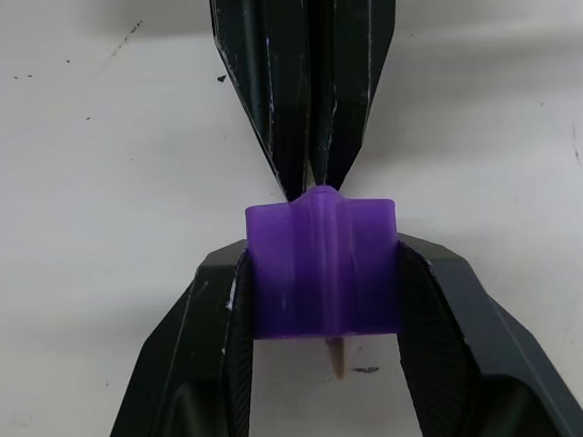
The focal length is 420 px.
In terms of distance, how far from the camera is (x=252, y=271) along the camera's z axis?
87 millimetres

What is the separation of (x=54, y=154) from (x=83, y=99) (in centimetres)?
1.8

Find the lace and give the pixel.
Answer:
[337, 357]

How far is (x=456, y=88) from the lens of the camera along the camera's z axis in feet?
0.389

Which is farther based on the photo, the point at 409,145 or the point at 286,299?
the point at 409,145

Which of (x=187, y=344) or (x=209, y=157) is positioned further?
(x=209, y=157)

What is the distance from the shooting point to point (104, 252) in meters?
0.108

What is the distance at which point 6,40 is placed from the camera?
0.410ft

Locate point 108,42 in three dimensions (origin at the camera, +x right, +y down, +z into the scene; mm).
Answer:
(-55, -54, 124)

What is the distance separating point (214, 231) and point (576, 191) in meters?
0.097

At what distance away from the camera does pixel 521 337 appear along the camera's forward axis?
2.45 inches

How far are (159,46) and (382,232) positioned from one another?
8.8 cm

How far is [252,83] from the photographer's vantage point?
8.6 centimetres

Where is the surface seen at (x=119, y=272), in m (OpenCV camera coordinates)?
(-0.045, 0.014, 0.106)

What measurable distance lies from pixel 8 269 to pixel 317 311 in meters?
0.084

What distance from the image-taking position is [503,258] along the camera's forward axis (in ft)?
0.353

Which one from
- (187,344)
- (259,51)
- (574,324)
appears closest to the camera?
(187,344)

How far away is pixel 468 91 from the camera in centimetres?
11.9
